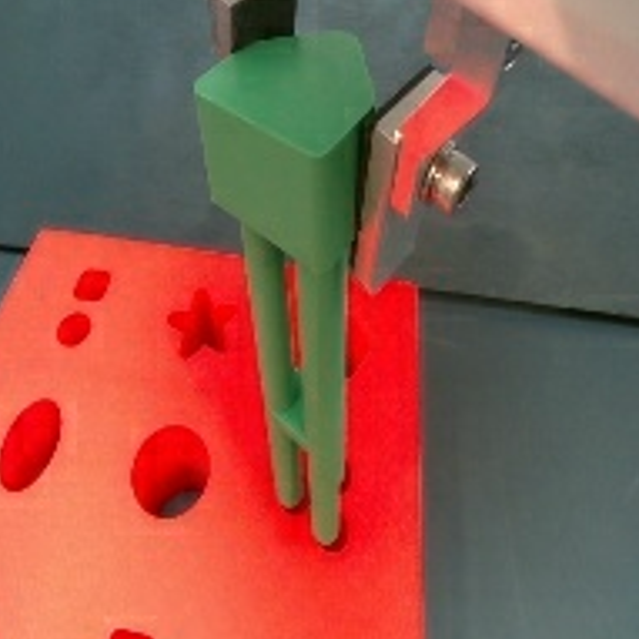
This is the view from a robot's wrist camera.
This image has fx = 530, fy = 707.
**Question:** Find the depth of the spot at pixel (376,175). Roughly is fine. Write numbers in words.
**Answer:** eleven centimetres

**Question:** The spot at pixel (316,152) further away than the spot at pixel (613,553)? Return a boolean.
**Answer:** false

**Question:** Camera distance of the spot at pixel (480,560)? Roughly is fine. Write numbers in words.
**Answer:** twenty-eight centimetres

